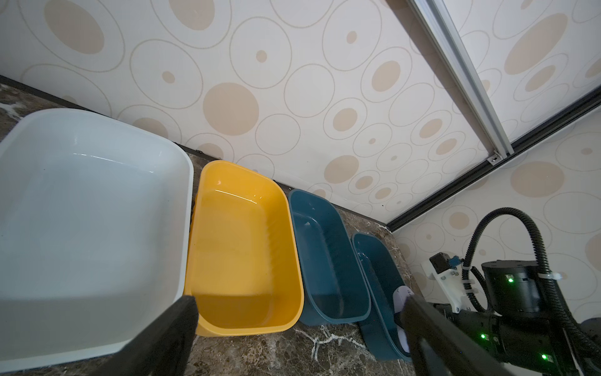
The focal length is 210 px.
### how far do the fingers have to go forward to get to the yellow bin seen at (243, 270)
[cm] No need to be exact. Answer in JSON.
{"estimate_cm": 18}

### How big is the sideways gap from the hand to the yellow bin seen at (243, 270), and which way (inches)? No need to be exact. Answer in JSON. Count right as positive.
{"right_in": -3}

